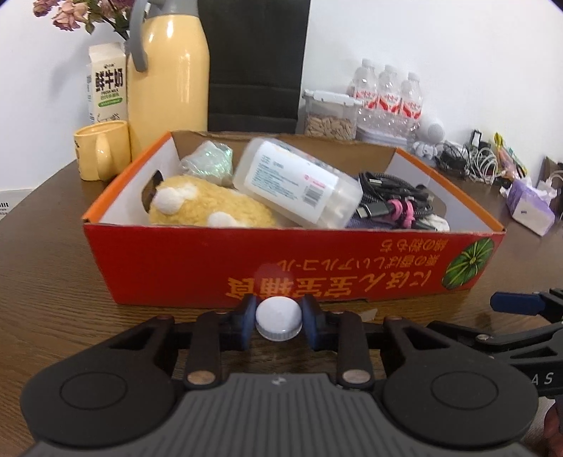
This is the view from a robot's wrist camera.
The camera sees the point at column 458, row 84 at a depth of 54 cm.
The distance of the point at column 142, row 93 from the point at column 265, row 163 is about 30 cm.
From where the picture was taken, the point at column 273, row 307 is about 13 cm away.
The Euclidean distance from the point at column 273, row 307 to the point at column 230, row 300 measures 5 cm.
Measured point to point, the point at column 120, row 210 and the point at column 277, row 147 are 12 cm apart.
The point at column 142, row 93 lies at roughly 32 cm from the camera.
